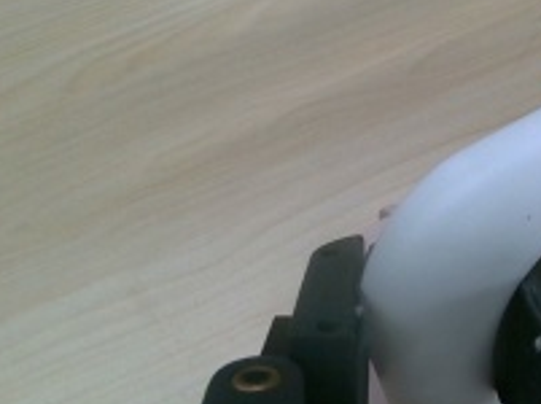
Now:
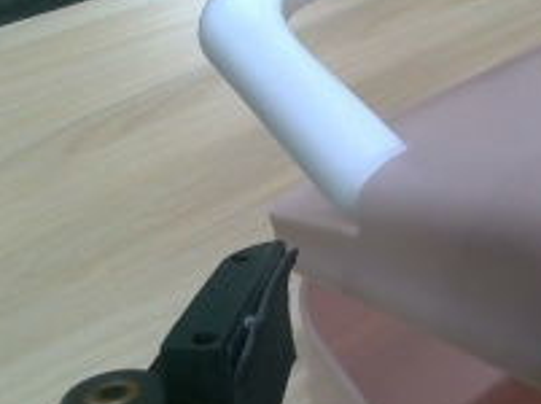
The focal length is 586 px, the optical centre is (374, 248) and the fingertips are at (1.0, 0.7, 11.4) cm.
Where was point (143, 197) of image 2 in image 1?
[146, 149]
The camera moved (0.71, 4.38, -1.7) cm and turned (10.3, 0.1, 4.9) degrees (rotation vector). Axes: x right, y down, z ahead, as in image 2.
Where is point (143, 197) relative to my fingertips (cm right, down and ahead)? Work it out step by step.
Match in image 1: (146, 149)
Lens distortion: small
With the camera's turn undone = (146, 149) rotated by (-10.3, -0.1, -4.9) degrees = (144, 275)
Disparity in y = 275 - 197 = 78 px
Pixels from centre = 275 - 248 = 27 px
Depth = (focal length · move down - pixels from centre · move ahead) / disparity = (586 · 4.38 - 27 · (-1.7)) / 78 = (2566.68 - (-45.9)) / 78 = 2612.58 / 78 = 33.5 cm
Right of the camera = (x - centre x) · depth / focal length = (143 - 374) · 33.5 / 586 = -13.2 cm
Down from the camera = (y - centre y) · depth / focal length = (197 - 248) · 33.5 / 586 = -2.9 cm
Offset = (right, down, depth) - fingertips = (-13.2, -2.9, 33.5) - (1.0, 0.7, 11.4) = (-14.2, -3.6, 22.1) cm
Between the fingers? no
